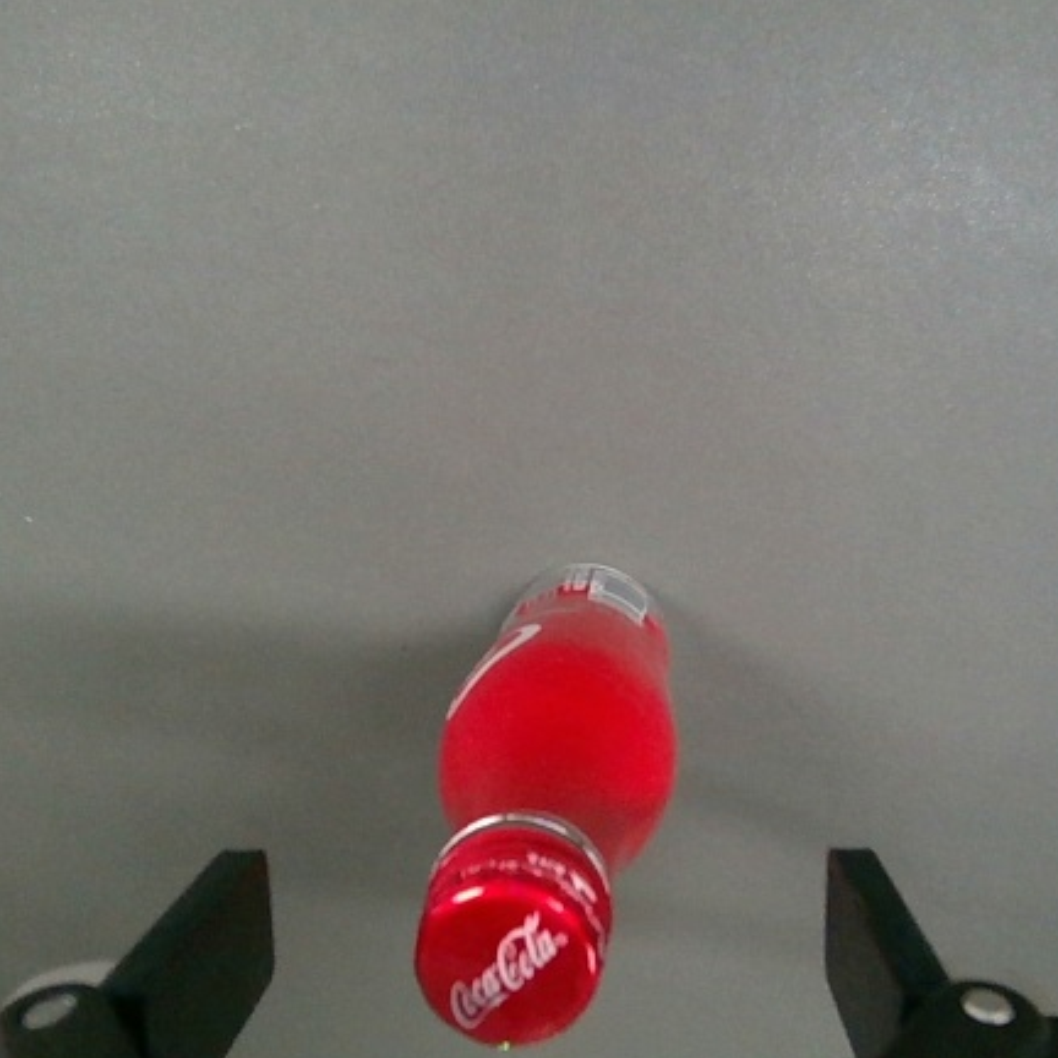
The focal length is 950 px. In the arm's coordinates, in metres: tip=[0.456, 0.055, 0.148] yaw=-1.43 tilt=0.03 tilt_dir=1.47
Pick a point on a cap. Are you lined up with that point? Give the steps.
Cap: pixel (515, 961)
Where the gripper would land: (537, 868)
Error right in the picture ≈ 0.000 m
Error up in the picture ≈ 0.002 m
Picture right, in the arm's axes = (cos(yaw), sin(yaw)) = (cos(-1.43), sin(-1.43)) = (0.140, -0.990)
Picture up, in the arm's axes = (-sin(yaw), cos(yaw)) = (0.990, 0.140)
Move = error right · picture right + error up · picture up = 0.000 · (0.140, -0.990) + 0.002 · (0.990, 0.140) = (0.002, 0.000) m
New position = tip + move = (0.456, 0.055) + (0.002, 0.000) = (0.458, 0.055) m
Length of the move = √(0.002² + 0.000²) = 0.002 m
Lined up (within 0.02 m)? 0.002 < 0.02, so yes
